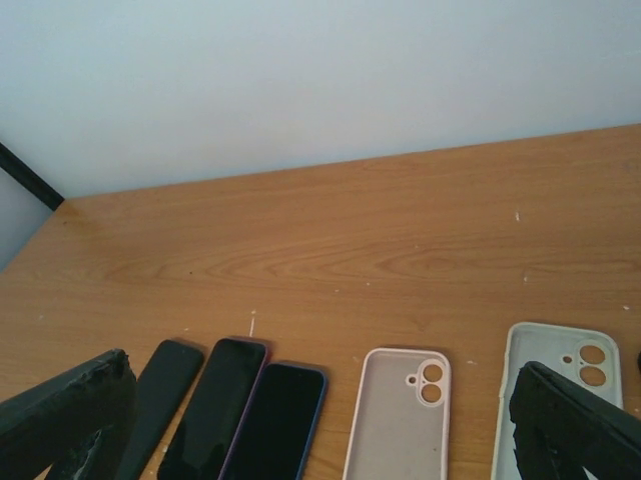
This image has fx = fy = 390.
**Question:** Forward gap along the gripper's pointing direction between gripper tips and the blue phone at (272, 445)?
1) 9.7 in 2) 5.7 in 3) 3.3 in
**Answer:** 2

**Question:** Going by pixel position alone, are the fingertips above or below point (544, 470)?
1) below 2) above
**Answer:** 2

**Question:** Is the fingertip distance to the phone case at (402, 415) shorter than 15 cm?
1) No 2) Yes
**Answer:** 1

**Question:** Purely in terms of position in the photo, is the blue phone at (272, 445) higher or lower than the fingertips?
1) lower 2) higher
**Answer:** 1

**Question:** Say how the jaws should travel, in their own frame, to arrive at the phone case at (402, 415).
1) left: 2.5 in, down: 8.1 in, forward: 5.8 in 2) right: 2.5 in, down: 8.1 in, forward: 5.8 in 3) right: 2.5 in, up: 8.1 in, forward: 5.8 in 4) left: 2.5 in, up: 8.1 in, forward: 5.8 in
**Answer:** 2

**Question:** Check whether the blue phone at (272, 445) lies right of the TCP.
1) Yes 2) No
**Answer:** 2

